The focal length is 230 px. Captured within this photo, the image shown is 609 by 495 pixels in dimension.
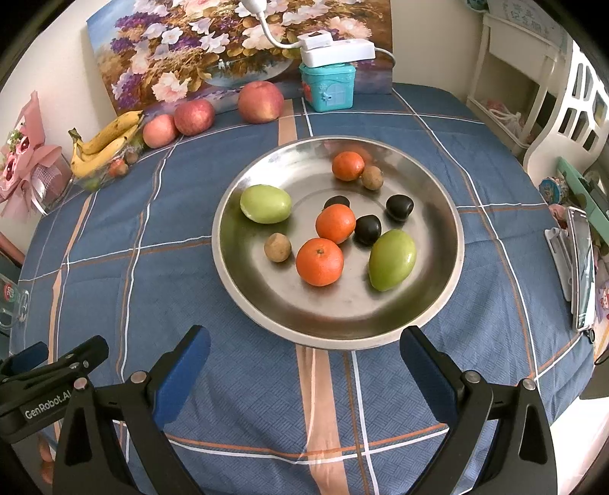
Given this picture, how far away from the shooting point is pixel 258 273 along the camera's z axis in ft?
0.686

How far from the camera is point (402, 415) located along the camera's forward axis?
0.469ft

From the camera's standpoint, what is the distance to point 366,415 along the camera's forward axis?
0.484 ft

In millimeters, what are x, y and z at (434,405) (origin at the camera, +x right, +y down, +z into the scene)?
(49, 54, 65)

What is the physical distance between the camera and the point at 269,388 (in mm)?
165

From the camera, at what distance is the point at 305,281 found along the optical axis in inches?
8.06

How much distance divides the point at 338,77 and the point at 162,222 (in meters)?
0.335

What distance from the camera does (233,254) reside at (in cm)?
20.4

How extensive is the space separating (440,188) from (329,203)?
0.118m

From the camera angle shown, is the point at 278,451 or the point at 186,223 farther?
the point at 186,223

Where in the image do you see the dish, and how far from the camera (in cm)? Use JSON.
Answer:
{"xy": [452, 236], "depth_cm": 18.2}

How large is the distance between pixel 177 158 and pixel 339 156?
0.258 metres

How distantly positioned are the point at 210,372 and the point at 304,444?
0.098 meters

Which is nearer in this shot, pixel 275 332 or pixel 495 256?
pixel 275 332

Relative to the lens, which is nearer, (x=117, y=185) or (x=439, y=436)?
(x=439, y=436)

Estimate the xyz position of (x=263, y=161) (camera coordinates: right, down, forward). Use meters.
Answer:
(-0.045, -0.111, 0.240)

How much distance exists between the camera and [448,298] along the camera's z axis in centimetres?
15.3

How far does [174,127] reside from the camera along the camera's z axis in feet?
1.106
